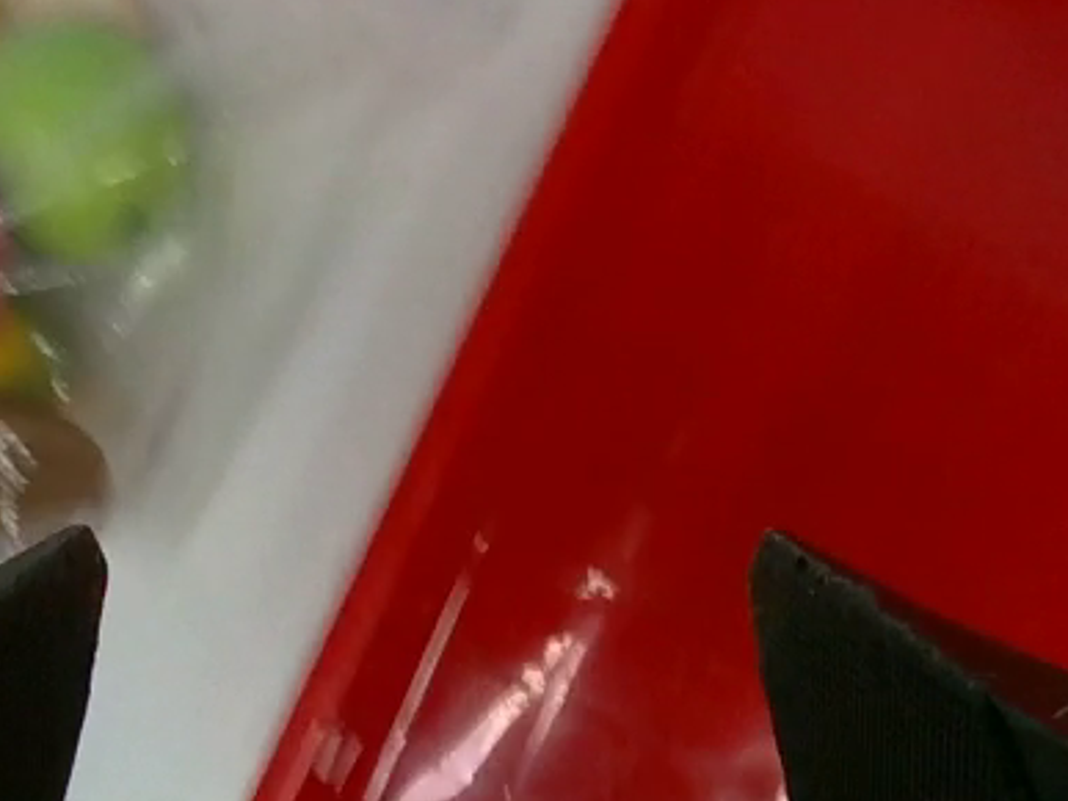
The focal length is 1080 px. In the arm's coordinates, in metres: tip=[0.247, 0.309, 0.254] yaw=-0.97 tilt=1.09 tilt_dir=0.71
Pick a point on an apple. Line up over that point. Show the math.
Apple: at (70, 114)
Where the gripper would land: (558, 666)
Gap right in the picture ≈ -0.163 m
Gap up in the picture ≈ 0.193 m
Picture right, in the arm's axes = (cos(yaw), sin(yaw)) = (cos(-0.97), sin(-0.97)) = (0.565, -0.825)
Picture up, in the arm's axes = (-sin(yaw), cos(yaw)) = (0.825, 0.565)
Move = gap right * picture right + gap up * picture up = -0.163 * (0.565, -0.825) + 0.193 * (0.825, 0.565) = (0.067, 0.244) m
Target = tip + move = (0.247, 0.309) + (0.067, 0.244) = (0.314, 0.553) m
Length of the move = sqrt(0.067^2 + 0.244^2) = 0.253 m
Already lined up (within 0.02 m)? 0.253 >= 0.02, so no
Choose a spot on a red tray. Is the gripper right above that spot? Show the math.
Red tray: at (898, 266)
Where the gripper would land: (558, 666)
Gap right in the picture ≈ 0.120 m
Gap up in the picture ≈ 0.132 m
Picture right, in the arm's axes = (cos(yaw), sin(yaw)) = (cos(-0.97), sin(-0.97)) = (0.565, -0.825)
Picture up, in the arm's axes = (-sin(yaw), cos(yaw)) = (0.825, 0.565)
Move = gap right * picture right + gap up * picture up = 0.120 * (0.565, -0.825) + 0.132 * (0.825, 0.565) = (0.177, -0.024) m
Target = tip + move = (0.247, 0.309) + (0.177, -0.024) = (0.424, 0.285) m
Length of the move = sqrt(0.177^2 + (-0.024)^2) = 0.179 m
Lined up (within 0.02 m)? 0.179 >= 0.02, so no
